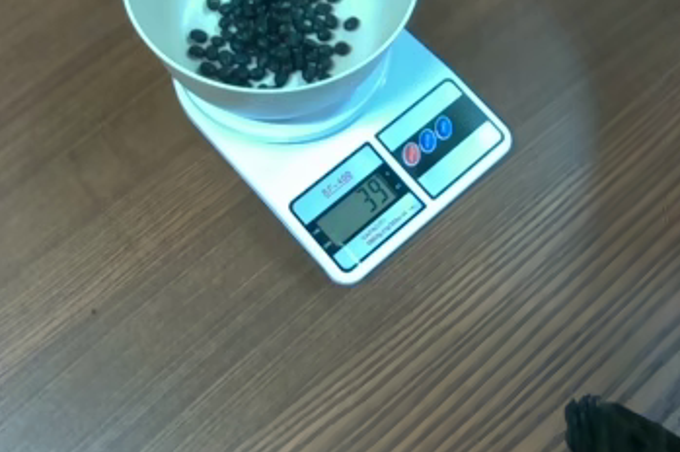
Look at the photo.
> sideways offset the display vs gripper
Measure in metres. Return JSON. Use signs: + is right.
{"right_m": 0.052}
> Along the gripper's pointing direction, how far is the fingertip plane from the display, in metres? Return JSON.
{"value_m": 0.284}
